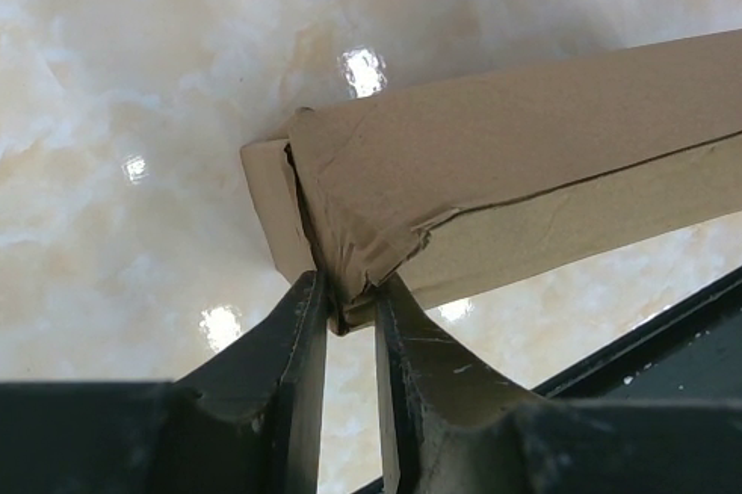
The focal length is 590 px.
| the box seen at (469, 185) distance to camera | 124 mm. |
| the box horizontal side vs hand | Right. |
